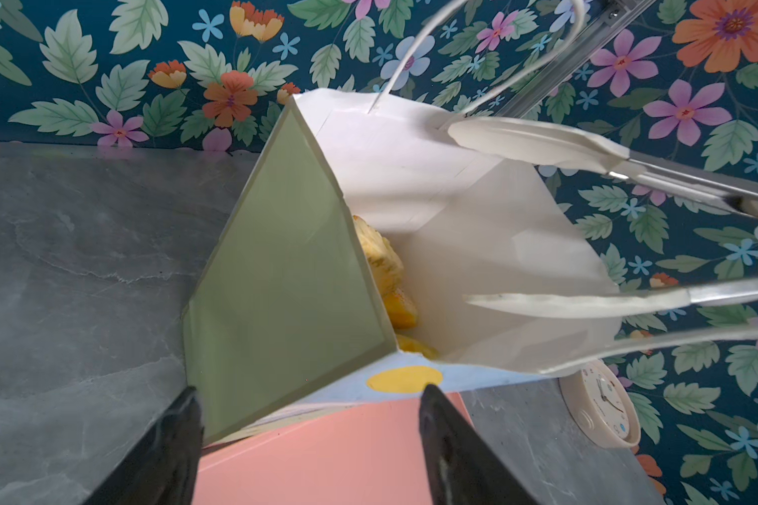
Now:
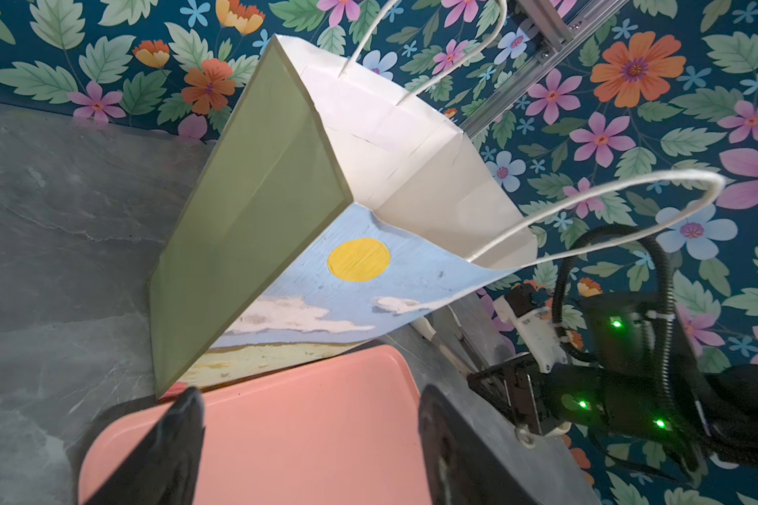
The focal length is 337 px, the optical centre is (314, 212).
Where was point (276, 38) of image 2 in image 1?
[294, 100]
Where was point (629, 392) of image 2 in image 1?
moved
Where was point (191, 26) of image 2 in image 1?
[205, 41]
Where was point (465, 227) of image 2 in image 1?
[524, 264]
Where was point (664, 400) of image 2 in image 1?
moved
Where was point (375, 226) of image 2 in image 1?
[424, 358]
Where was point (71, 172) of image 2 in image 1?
[99, 210]
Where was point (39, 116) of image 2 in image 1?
[65, 151]
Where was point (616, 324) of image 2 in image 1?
moved
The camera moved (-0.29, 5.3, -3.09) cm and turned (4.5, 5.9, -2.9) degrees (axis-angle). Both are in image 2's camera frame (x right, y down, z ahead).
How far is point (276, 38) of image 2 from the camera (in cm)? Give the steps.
Same point in image 1: (294, 100)
Lens distortion: small, but non-square pixels can throw off triangulation
Depth by eye ≈ 18.2 cm
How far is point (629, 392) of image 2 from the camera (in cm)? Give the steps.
Same point in image 1: it moved, so can't triangulate
Depth by eye ≈ 30.9 cm
